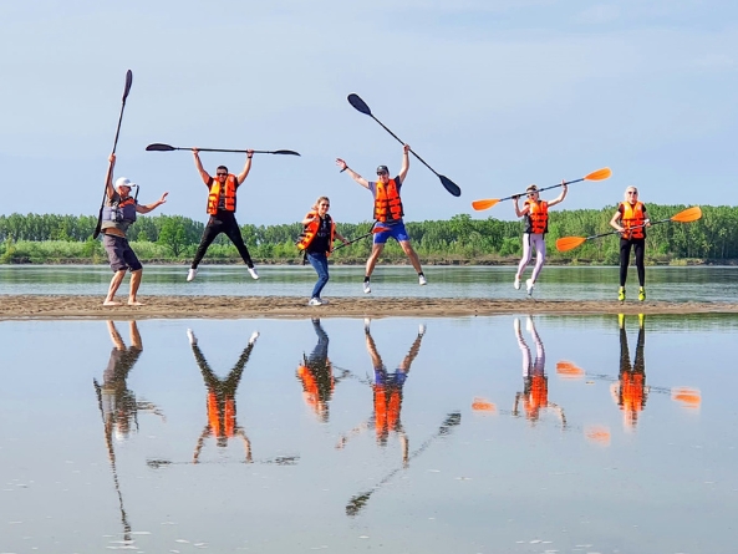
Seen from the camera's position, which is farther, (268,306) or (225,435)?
(268,306)

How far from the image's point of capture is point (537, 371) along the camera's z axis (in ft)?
39.1

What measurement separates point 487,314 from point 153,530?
51.0ft

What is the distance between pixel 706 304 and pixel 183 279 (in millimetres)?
22333

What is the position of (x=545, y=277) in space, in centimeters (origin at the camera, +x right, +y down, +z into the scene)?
(643, 0, 4654)

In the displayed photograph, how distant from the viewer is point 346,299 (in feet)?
79.2

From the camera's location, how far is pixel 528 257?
2401cm

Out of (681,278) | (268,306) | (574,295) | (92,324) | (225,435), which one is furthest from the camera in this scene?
(681,278)

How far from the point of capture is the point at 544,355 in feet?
44.4

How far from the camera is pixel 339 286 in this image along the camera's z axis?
3323 centimetres

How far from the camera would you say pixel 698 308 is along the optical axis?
22351mm

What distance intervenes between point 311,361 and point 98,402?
11.8ft

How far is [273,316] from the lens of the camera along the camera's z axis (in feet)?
66.5

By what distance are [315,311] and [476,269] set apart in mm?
43609

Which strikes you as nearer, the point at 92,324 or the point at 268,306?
the point at 92,324

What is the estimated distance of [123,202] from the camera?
2119cm

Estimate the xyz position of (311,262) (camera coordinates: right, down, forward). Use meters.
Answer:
(-1.00, -0.26, 22.39)

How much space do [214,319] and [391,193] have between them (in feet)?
15.3

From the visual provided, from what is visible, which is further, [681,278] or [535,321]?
[681,278]

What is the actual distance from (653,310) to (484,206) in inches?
292

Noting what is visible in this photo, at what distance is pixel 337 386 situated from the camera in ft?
35.5

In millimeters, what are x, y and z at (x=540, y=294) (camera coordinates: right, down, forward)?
(3832, 389, 28527)

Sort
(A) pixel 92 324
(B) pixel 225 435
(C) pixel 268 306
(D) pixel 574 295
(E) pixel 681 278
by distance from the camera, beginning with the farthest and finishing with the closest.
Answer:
(E) pixel 681 278 → (D) pixel 574 295 → (C) pixel 268 306 → (A) pixel 92 324 → (B) pixel 225 435
